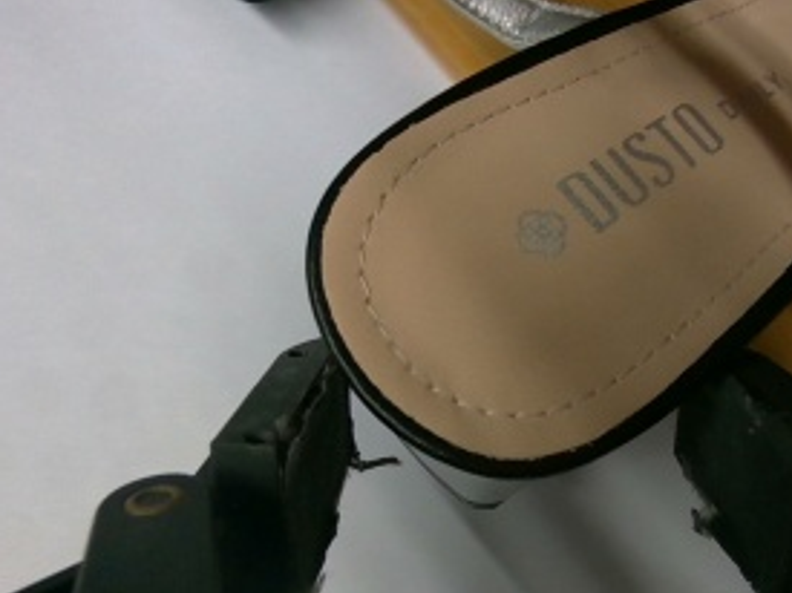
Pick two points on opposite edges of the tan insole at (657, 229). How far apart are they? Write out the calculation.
Actual span ≈ 4.6 cm
Endpoints: (555, 59), (721, 335)
Span in pixels = sqrt((721 - 555)^2 + (335 - 59)^2) = 322 px
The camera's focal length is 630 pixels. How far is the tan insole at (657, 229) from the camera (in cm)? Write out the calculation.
Depth = focal length * actual span / span in pixels = 630 * 4.6 / 322 = 9.0 cm
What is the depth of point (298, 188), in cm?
14.9
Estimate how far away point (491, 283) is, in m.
0.081
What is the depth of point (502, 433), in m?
0.075
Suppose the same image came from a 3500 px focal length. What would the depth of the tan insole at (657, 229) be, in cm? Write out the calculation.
Depth = focal length * actual span / span in pixels = 3500 * 4.6 / 322 = 50.0 cm
